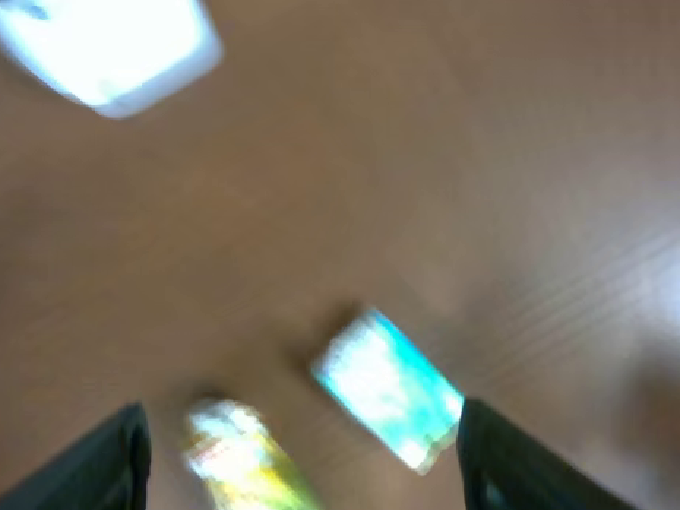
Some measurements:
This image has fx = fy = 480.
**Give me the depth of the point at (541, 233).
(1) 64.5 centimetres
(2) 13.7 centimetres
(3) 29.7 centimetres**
(3)

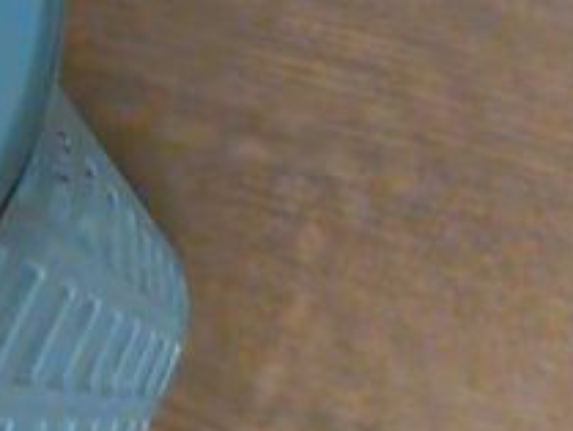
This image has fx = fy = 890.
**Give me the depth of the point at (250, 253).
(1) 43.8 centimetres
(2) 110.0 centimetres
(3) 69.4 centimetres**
(1)

